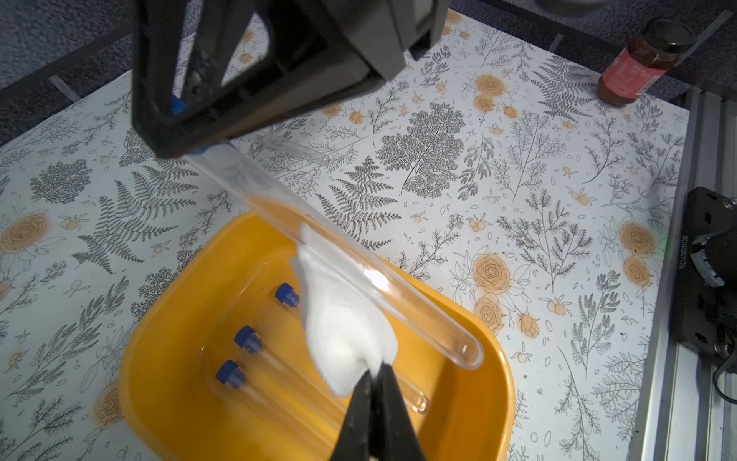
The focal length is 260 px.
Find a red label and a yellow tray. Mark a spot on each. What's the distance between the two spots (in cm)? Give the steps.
Red label: pixel (631, 77), depth: about 34.5 cm
Yellow tray: pixel (179, 319), depth: about 19.4 cm
Difference across the image: about 55.3 cm
Depth difference = 34.5 - 19.4 = 15.1 cm
Distance = sqrt(difference across the image^2 + depth difference^2) = sqrt(55.3^2 + 15.1^2) = 57.3 cm
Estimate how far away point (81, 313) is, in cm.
23.8
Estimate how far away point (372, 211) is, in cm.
29.4
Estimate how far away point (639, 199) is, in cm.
31.7
